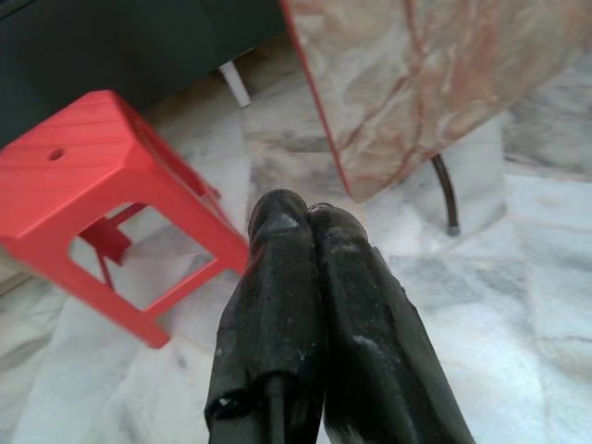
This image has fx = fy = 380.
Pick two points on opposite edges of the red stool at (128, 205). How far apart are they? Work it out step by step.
Physical size ≈ 35.8 cm
Opposite edges: (53, 281), (178, 156)
Size in the image = √((178 - 53)² + (281 - 156)²) = 177 px
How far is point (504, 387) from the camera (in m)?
0.66
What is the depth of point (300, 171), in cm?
104.5
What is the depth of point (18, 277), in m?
1.05
